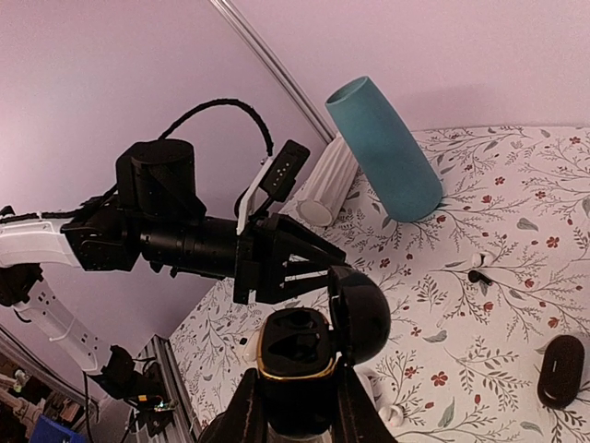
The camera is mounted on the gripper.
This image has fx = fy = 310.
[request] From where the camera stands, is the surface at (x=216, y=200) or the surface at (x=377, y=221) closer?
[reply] The surface at (x=377, y=221)
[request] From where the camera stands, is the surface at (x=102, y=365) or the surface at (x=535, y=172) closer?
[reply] The surface at (x=535, y=172)
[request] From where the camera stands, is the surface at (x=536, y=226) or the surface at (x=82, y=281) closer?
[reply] The surface at (x=536, y=226)
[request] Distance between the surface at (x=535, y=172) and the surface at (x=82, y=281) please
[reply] 36.5 inches
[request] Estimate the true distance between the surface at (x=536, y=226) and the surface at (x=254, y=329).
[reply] 17.9 inches
